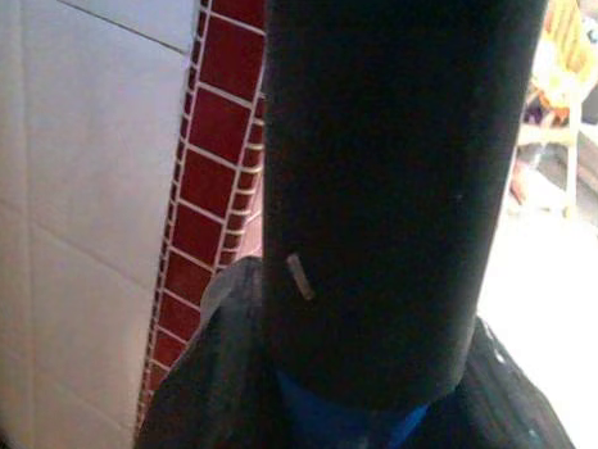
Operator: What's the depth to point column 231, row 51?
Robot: 335 mm
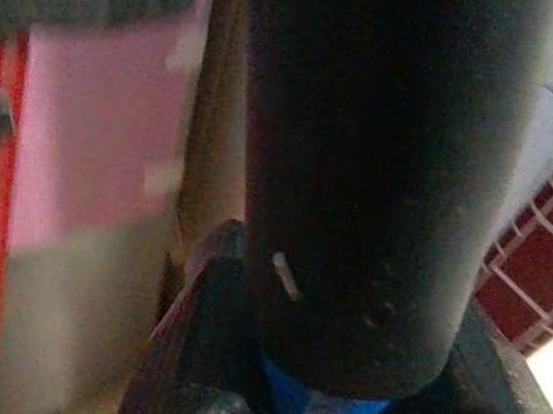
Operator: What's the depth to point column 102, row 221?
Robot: 485 mm
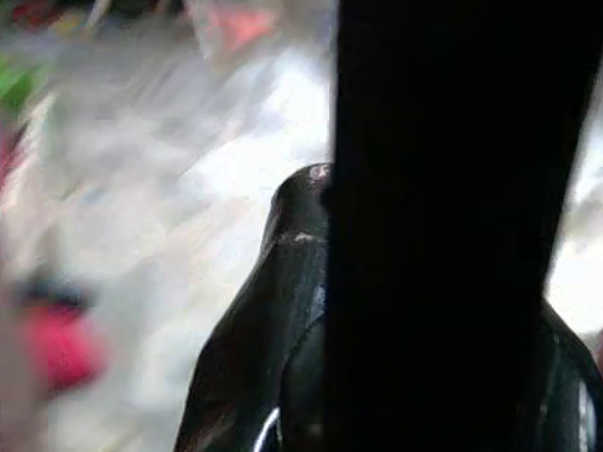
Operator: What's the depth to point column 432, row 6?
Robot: 50 mm
